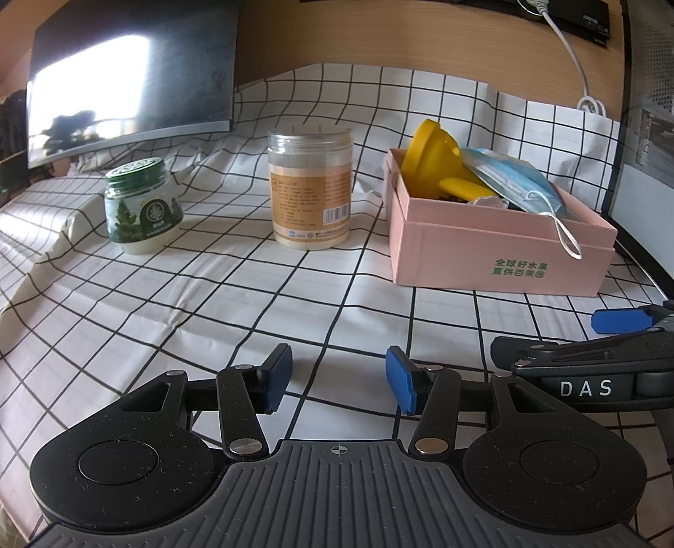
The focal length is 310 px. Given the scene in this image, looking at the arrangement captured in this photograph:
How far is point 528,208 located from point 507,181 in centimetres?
4.0

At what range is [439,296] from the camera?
229 mm

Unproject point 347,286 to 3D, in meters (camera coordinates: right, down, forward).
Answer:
(0.006, 0.005, 0.243)

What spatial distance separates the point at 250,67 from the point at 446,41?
0.316 meters

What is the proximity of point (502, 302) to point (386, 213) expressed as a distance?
0.532 ft

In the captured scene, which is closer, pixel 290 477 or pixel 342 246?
pixel 290 477

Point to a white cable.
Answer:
[583,79]

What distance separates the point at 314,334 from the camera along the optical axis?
20.1cm

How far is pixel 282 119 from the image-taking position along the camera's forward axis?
460mm

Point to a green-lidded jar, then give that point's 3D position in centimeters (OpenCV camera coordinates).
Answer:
(142, 206), at (-19.9, -7.4, 26.4)

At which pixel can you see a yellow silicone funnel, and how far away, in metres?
[428,152], 0.266 metres

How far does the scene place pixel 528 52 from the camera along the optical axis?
0.297 m

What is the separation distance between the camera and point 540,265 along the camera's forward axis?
209 millimetres

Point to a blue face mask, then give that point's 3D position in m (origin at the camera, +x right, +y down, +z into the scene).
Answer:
[518, 181], at (0.160, -0.087, 0.238)

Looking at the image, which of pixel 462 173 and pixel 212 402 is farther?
pixel 462 173

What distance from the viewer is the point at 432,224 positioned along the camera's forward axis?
0.676 ft

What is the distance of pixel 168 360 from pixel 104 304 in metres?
0.116

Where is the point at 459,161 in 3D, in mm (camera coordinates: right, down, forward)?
(117, -115, 275)

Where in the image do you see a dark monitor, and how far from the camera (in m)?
(126, 72), 0.346 m

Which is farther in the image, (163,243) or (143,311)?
(163,243)

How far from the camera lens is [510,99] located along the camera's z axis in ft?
1.142

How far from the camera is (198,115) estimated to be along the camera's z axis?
0.365 metres

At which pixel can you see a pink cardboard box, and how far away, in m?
(498,258), 0.211 m
